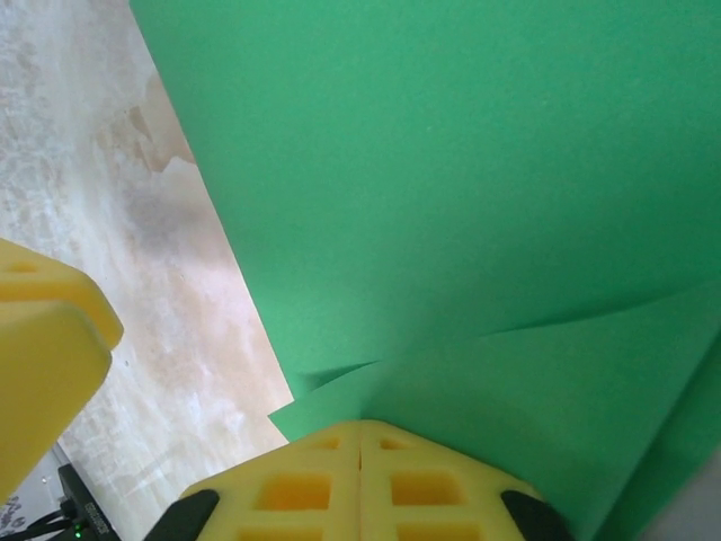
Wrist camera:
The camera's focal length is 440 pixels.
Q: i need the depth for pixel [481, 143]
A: around 6.2 centimetres
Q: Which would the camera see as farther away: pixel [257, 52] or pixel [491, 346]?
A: pixel [257, 52]
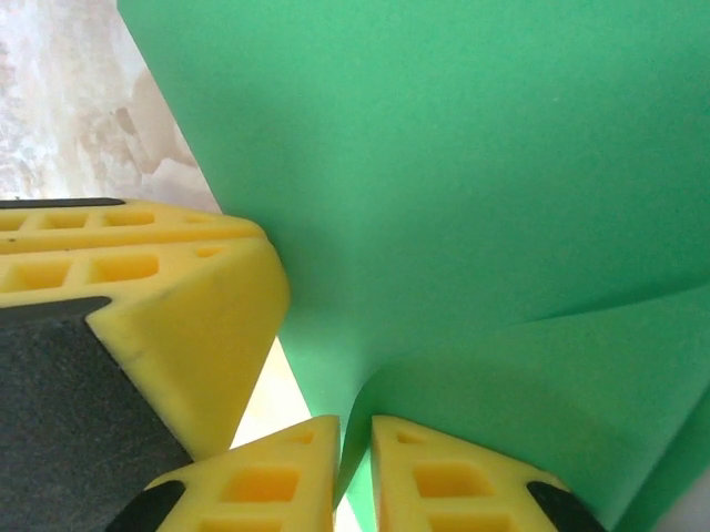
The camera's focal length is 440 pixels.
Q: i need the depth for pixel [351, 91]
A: around 7.2 centimetres
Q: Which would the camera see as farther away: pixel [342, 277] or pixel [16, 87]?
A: pixel [16, 87]
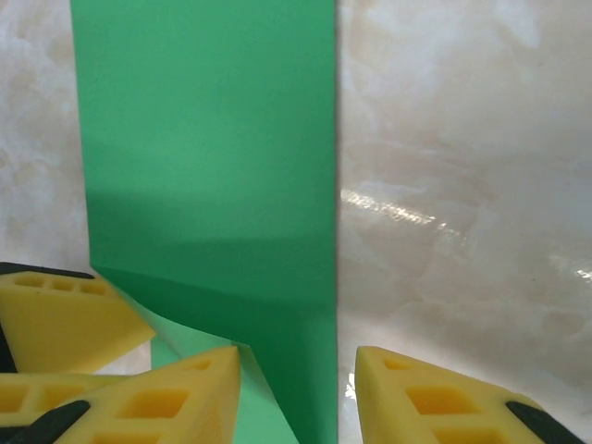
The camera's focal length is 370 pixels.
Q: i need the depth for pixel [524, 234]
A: around 10.5 centimetres
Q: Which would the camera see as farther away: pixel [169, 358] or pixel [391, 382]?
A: pixel [169, 358]
